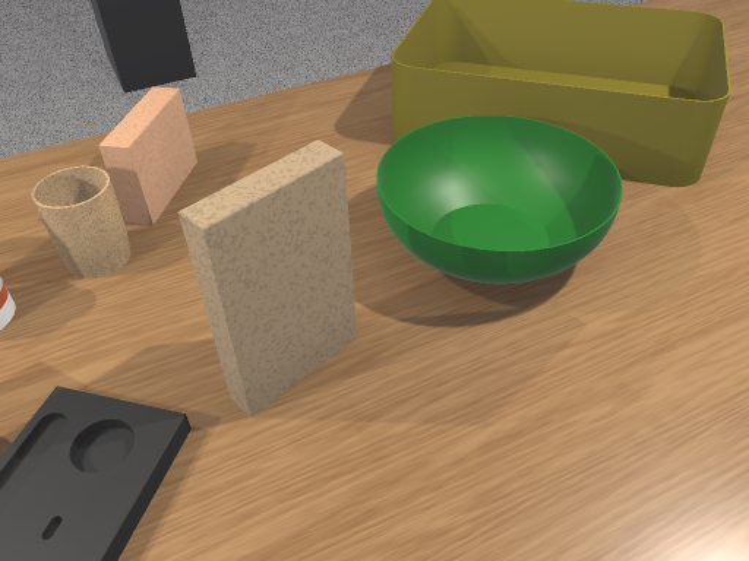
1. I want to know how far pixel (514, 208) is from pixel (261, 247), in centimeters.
30
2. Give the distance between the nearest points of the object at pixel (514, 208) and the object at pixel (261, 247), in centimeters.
6
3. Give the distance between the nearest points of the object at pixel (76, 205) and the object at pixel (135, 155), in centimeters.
2
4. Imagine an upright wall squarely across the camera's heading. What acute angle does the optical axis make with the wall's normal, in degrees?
42
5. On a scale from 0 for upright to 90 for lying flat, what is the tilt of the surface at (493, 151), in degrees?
29
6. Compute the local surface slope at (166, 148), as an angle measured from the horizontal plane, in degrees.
90
